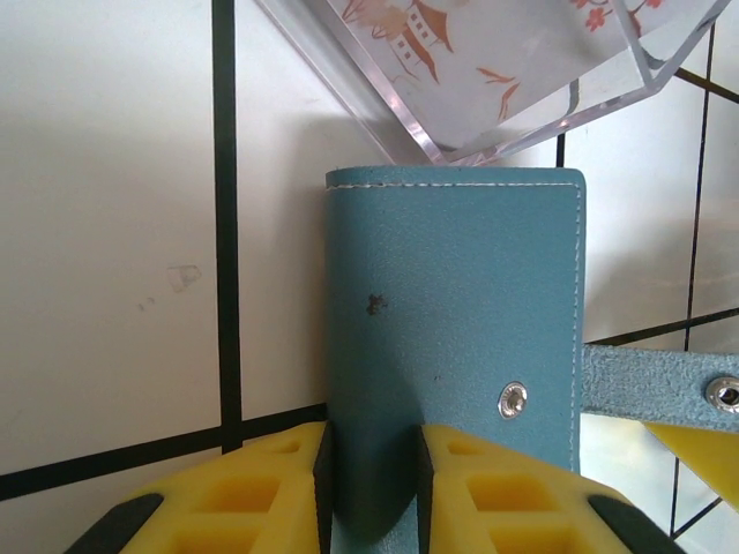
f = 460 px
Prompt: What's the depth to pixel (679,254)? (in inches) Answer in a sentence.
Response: I'd estimate 7.3 inches.

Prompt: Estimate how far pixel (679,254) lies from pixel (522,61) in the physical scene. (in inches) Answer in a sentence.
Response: That's roughly 5.9 inches.

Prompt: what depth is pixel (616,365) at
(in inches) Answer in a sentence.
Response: Pixel (616,365) sits about 4.7 inches away.

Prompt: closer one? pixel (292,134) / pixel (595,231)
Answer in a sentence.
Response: Pixel (292,134) is in front.

